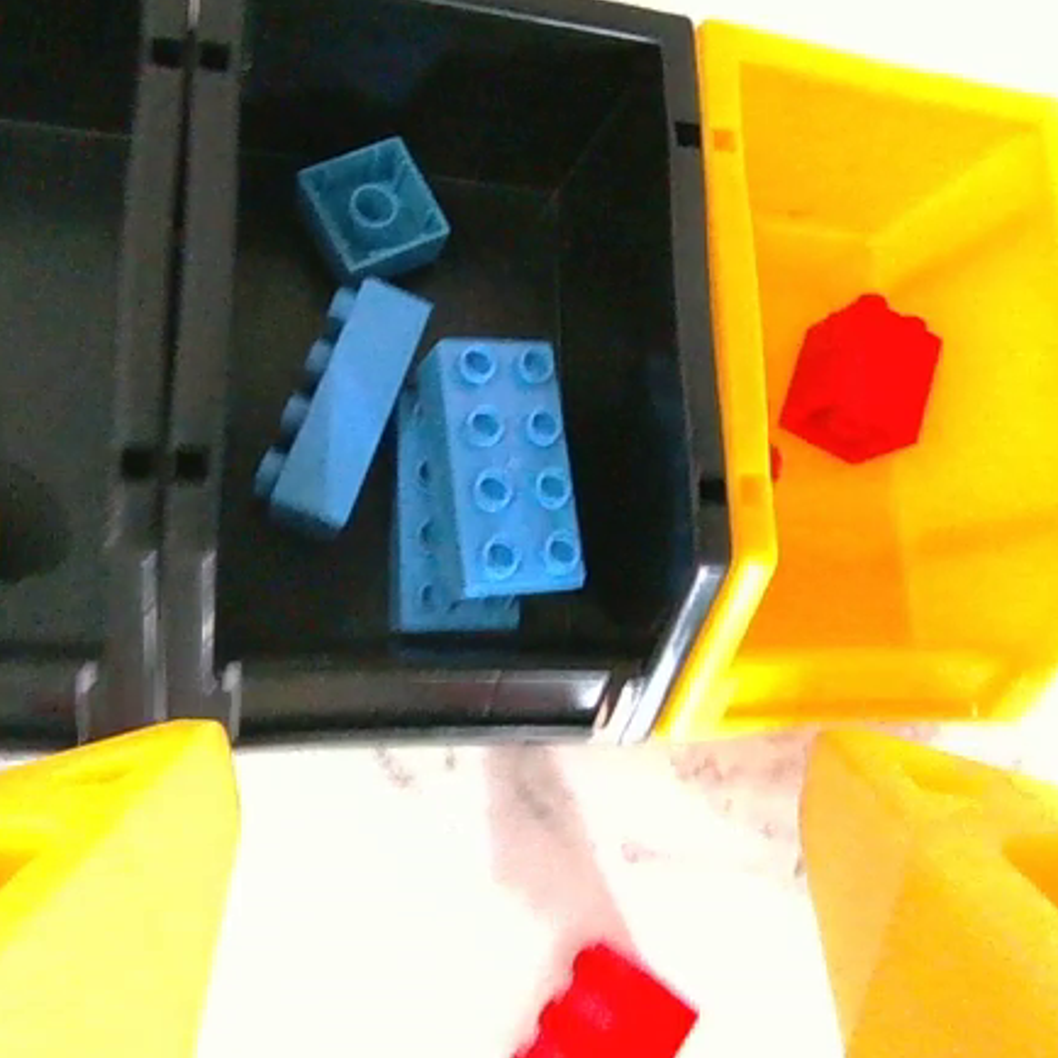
To move the yellow bin at (x=1003, y=483) to the centre of the picture, should it be slid left or right?
Left.
If a scanner read the photo column by column starting from the left, which would it reach first: the loose red brick at (x=603, y=1017) or the red block at (x=861, y=374)?
The loose red brick.
To bring the red block at (x=861, y=374) toward the loose red brick at (x=603, y=1017), should the gripper drag it leftward in the image?
Yes.
